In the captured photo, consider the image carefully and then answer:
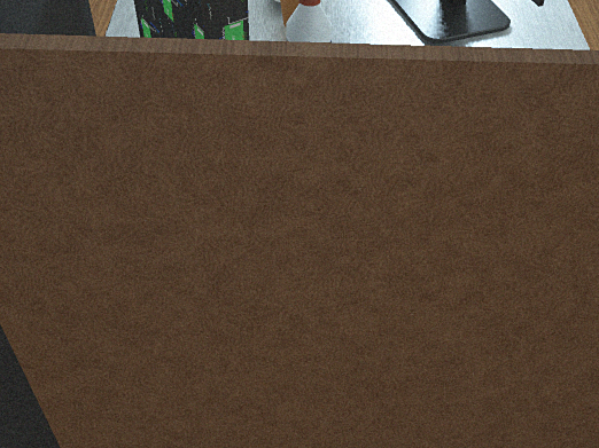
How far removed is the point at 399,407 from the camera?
3.268ft

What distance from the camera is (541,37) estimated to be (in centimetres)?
122.5

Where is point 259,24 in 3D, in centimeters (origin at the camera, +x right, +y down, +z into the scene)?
(-6.6, -33.5, 123.4)

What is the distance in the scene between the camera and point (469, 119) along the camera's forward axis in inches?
24.46

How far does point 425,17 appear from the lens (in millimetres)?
1241

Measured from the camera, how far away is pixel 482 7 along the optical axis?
4.155ft

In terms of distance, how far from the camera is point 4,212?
28.14 inches

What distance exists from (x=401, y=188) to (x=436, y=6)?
2.273 feet

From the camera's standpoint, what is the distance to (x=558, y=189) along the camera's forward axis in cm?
68.4

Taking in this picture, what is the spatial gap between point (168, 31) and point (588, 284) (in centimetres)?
55.0

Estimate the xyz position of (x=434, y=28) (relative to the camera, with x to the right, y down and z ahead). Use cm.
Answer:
(22.7, -33.0, 122.0)

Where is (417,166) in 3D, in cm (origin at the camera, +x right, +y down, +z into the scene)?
(10.7, -5.2, 66.4)

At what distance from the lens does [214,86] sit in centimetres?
60.0

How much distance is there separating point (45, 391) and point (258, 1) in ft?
2.362

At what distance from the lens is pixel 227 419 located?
1019 millimetres
